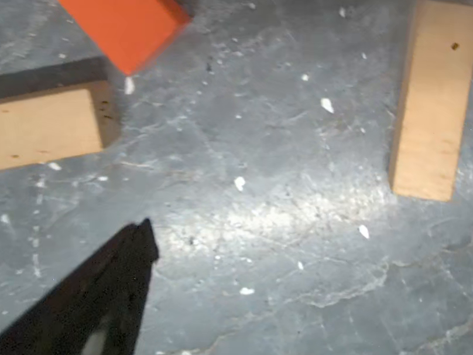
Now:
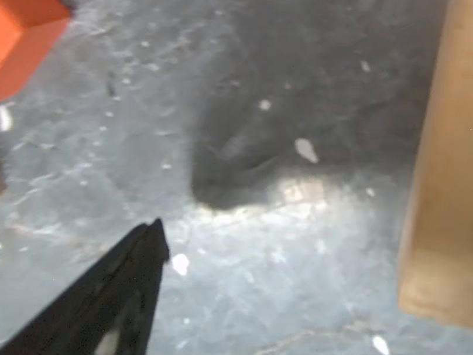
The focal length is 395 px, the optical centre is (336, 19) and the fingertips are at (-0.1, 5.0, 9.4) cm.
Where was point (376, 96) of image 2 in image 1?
[369, 73]
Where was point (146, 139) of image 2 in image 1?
[227, 99]
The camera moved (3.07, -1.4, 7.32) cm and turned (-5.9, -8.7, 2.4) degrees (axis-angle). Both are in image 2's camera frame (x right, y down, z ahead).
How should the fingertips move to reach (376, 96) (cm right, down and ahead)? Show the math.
Same point in image 1: (369, 73)
Lens distortion: small
With the camera's turn undone = (369, 73) rotated by (5.9, 8.7, -2.4) degrees = (432, 30)
Disparity in y = 30 − 96 = -66 px
Pixels from centre = 30 − 19 = 11 px
Depth = (focal length × move down − pixels from centre × move ahead) / disparity = (395 × (-1.4) − 11 × 7.32) / (-66) = (-553 − 80.52) / (-66) = -633.52 / (-66) = 9.6 cm
Right of the camera ≈ 1.0 cm
Down from the camera ≈ 1.7 cm
Offset = (right, down, depth) − fingertips = (1.0, 1.7, 9.6) − (-0.1, 5.0, 9.4) = (1.1, -3.3, 0.2) cm
Between the fingers? no
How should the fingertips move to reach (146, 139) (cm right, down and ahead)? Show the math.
Same point in image 1: (227, 99)
Lens distortion: small
With the camera's turn undone = (227, 99) rotated by (5.9, 8.7, -2.4) degrees = (293, 59)
Disparity in x = 293 − 146 = 147 px
Pixels from centre = 293 − 336 = -43 px
Depth = (focal length × move right − pixels from centre × move ahead) / disparity = (395 × 3.07 − (-43) × 7.32) / 147 = (1212.65 − (-314.76)) / 147 = 1527.41 / 147 = 10.4 cm
Right of the camera ≈ -4.9 cm
Down from the camera ≈ 2.9 cm
Offset = (right, down, depth) − fingertips = (-4.9, 2.9, 10.4) − (-0.1, 5.0, 9.4) = (-4.8, -2.1, 1.0) cm
Between the fingers? no
